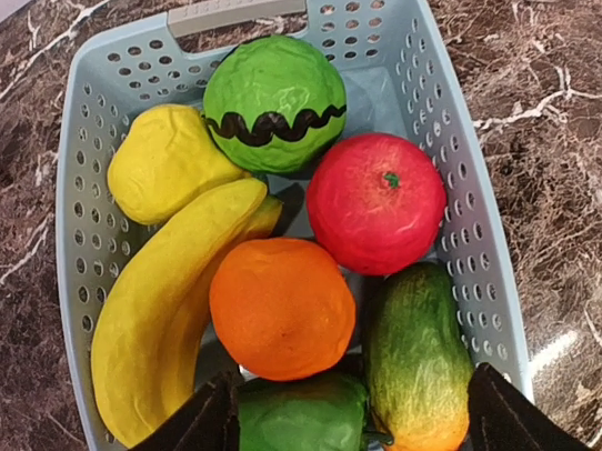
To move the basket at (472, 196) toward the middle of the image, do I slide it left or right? Left
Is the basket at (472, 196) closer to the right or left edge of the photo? Right
